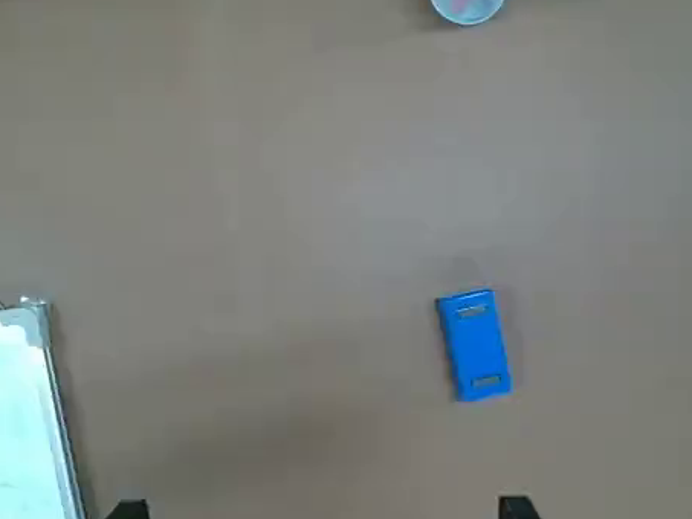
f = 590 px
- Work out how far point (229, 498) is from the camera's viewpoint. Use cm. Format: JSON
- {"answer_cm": 62.5}
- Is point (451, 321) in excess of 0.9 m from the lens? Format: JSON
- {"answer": false}
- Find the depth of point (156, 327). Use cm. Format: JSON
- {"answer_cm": 62.7}
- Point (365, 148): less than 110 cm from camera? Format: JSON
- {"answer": true}
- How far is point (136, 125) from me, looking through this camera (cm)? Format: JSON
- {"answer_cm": 62.8}
